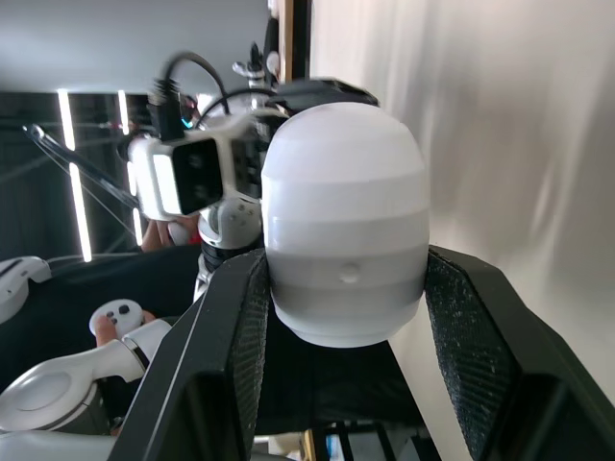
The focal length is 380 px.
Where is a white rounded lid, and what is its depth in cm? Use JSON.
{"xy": [345, 220], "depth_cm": 8.3}
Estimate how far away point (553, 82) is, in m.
0.129
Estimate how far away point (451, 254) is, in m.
0.087
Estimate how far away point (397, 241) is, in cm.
8.6
